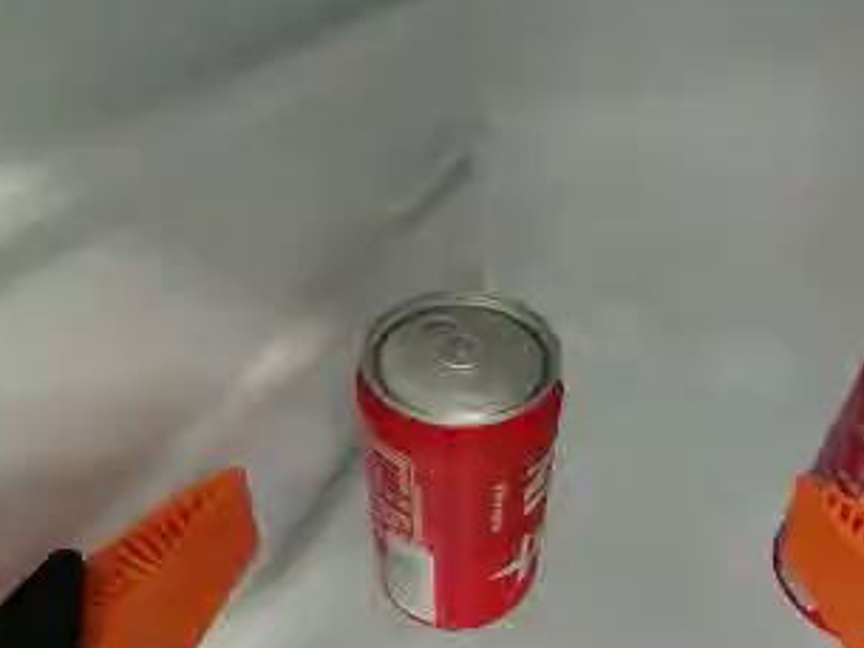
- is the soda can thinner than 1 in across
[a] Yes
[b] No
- b
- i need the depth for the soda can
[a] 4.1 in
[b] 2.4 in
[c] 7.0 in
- c
